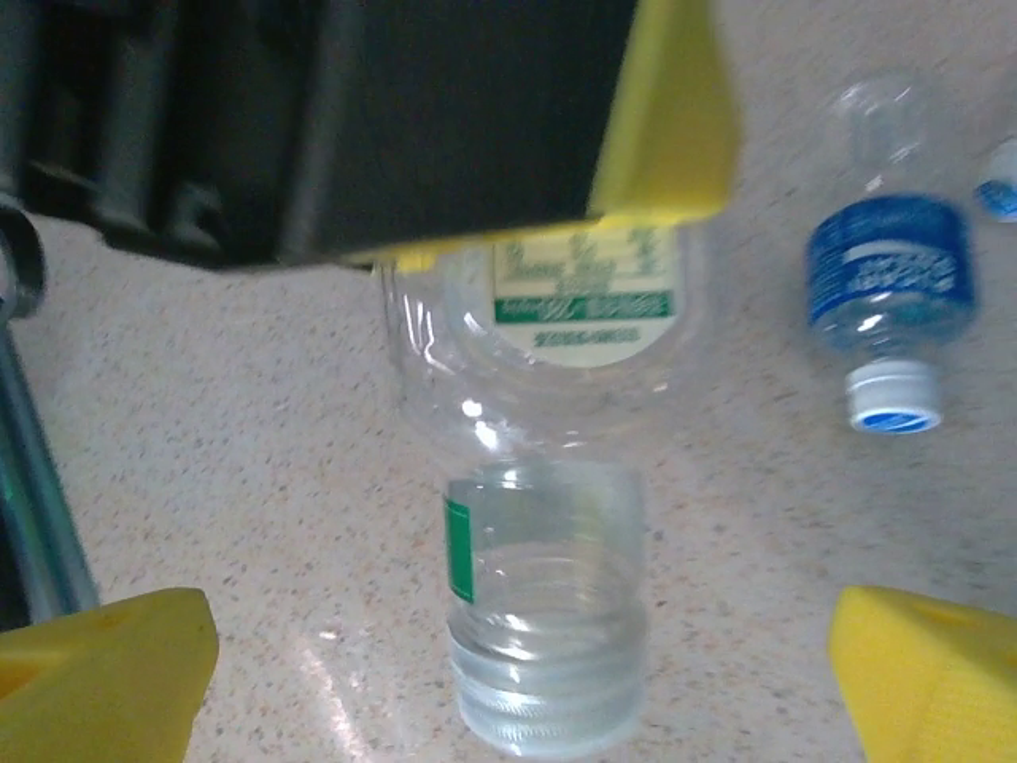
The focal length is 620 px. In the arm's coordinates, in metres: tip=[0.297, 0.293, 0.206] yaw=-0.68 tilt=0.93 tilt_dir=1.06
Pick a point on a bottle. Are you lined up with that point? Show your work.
Bottle: at (887, 253)
Going straight down, the gripper lands at: (620, 661)
Error right in the image ≈ 0.121 m
Error up in the image ≈ 0.144 m
Image right, in the arm's axes = (cos(yaw), sin(yaw)) = (cos(-0.68), sin(-0.68)) = (0.778, -0.629)
Image up, in the arm's axes = (-sin(yaw), cos(yaw)) = (0.629, 0.778)
Move = error right × image right + error up × image up = 0.121 × (0.778, -0.629) + 0.144 × (0.629, 0.778) = (0.185, 0.036) m
Goal = tip + move = (0.297, 0.293) + (0.185, 0.036) = (0.482, 0.329) m
Distance to move = √(0.185² + 0.036²) = 0.188 m
Lined up (within 0.02 m)? 0.188 ≥ 0.02, so no
